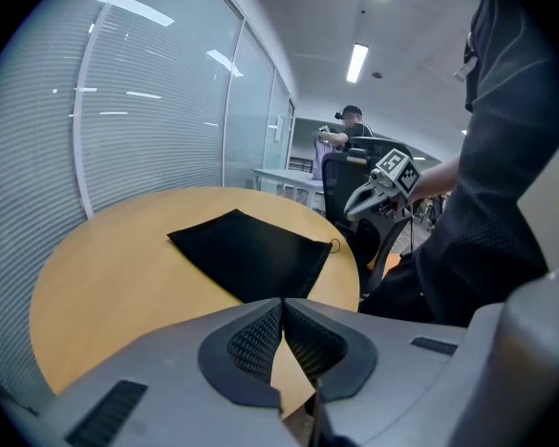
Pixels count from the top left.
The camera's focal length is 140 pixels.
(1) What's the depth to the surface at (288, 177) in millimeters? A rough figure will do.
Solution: About 1524 mm
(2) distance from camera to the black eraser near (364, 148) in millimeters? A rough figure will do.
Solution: I don't see the black eraser anywhere in the frame.
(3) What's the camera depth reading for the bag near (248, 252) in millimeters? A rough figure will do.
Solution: About 313 mm
